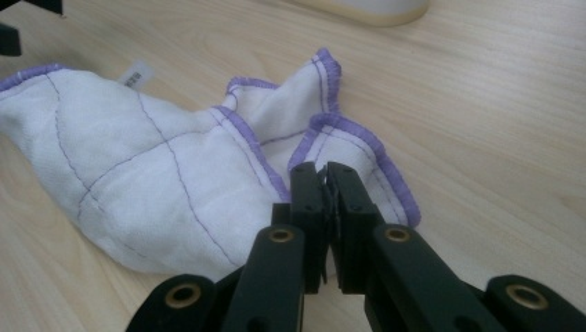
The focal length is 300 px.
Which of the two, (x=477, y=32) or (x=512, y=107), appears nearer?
(x=512, y=107)

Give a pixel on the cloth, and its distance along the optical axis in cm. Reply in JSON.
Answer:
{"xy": [138, 172], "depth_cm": 14.6}

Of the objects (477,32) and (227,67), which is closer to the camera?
(477,32)

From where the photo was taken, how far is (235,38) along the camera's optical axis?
285 millimetres

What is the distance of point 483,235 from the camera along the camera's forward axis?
144mm

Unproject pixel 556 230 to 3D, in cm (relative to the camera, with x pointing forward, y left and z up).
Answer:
(13.9, -12.3, -3.0)

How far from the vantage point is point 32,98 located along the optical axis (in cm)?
16.2

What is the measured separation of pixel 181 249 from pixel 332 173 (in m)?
0.077

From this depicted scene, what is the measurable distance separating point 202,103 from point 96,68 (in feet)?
0.504

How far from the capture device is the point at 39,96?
16.3cm

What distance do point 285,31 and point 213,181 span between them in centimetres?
18.8

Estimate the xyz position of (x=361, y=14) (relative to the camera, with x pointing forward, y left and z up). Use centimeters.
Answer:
(25.4, -5.9, 12.8)

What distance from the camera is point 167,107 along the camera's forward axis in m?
0.169

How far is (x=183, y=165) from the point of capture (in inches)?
5.82

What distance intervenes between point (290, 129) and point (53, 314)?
171 mm

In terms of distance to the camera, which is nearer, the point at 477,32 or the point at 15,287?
the point at 15,287

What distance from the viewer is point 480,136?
175 mm

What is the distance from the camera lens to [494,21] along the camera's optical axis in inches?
8.92
